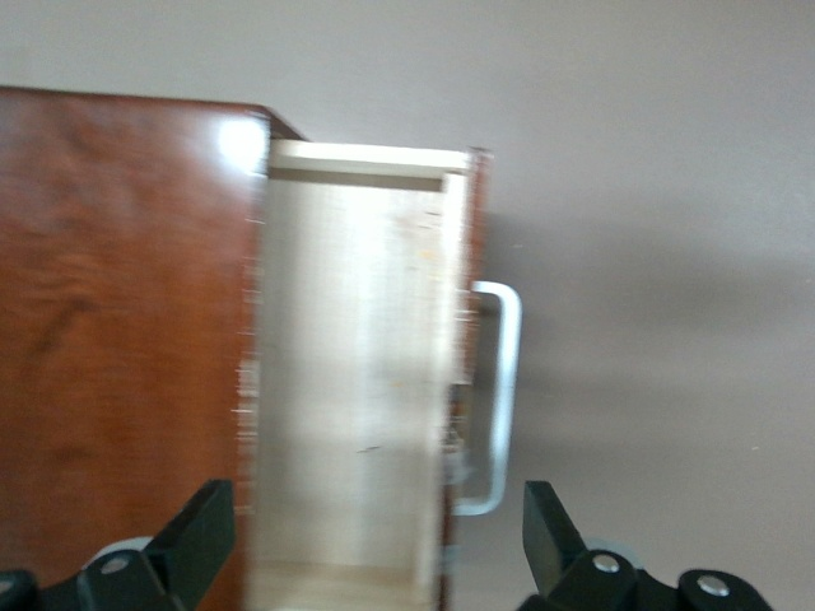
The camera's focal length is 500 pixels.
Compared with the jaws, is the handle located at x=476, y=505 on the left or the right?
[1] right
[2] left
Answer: [1] right
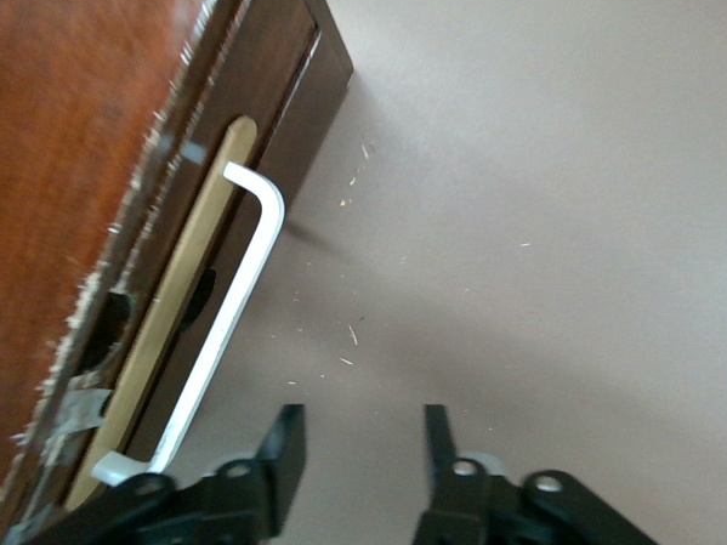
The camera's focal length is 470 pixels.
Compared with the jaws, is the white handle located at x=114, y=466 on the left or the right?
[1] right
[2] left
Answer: [2] left
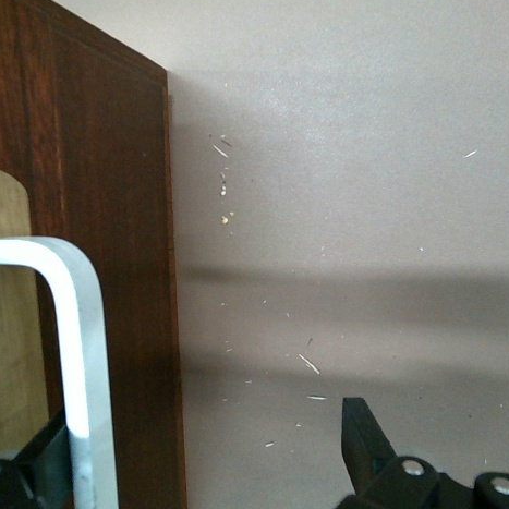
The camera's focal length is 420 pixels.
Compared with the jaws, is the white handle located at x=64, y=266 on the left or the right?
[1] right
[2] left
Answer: [2] left
